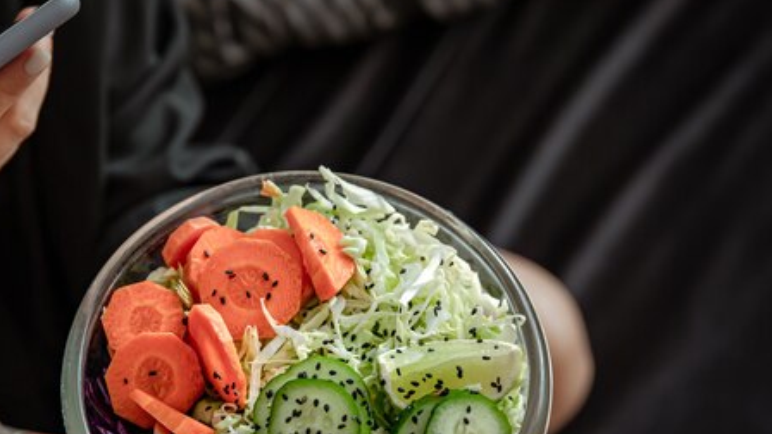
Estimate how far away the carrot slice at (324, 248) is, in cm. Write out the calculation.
Endpoints: (295, 206), (331, 299)
True size ≈ 6.7 cm
Size in the image = √((331 − 295)² + (299 − 206)²) = 100 px
Focal length ≈ 1140 px
Depth = focal length × true size / size in the image = 1140 × 6.7 / 100 = 76.4 cm
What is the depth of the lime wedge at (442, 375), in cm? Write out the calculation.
Endpoints: (379, 377), (525, 364)
True size ≈ 9.5 cm
Size in the image = √((525 − 379)² + (377 − 364)²) = 147 px
Depth = focal length × true size / size in the image = 1140 × 9.5 / 147 = 73.7 cm
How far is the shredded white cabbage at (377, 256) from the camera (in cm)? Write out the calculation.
Endpoints: (261, 220), (523, 371)
True size ≈ 20.8 cm
Size in the image = √((523 − 261)² + (371 − 220)²) = 302 px
Depth = focal length × true size / size in the image = 1140 × 20.8 / 302 = 78.5 cm
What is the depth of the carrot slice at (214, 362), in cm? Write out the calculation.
Endpoints: (197, 303), (241, 407)
True size ≈ 7.2 cm
Size in the image = √((241 − 197)² + (407 − 303)²) = 113 px
Depth = focal length × true size / size in the image = 1140 × 7.2 / 113 = 72.6 cm
